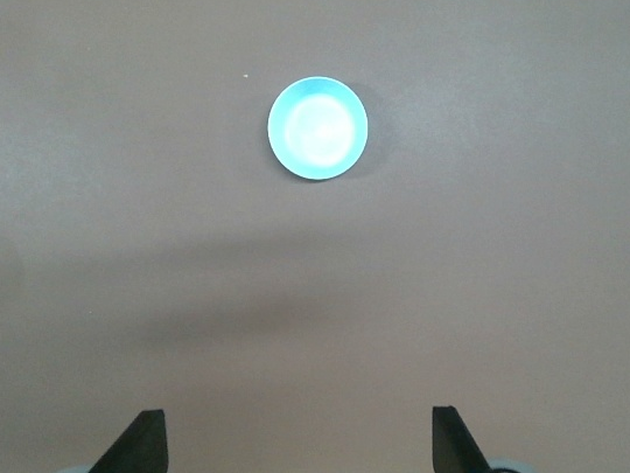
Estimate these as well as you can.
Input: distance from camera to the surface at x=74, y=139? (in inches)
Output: 23.9 inches
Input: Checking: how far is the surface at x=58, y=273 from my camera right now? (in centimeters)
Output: 63.5 centimeters
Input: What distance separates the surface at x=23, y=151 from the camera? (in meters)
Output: 0.613 meters
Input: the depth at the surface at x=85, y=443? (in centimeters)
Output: 67.1 centimeters
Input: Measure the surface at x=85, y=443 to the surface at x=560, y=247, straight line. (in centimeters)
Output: 73.8 centimeters
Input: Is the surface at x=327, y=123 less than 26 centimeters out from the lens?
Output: No
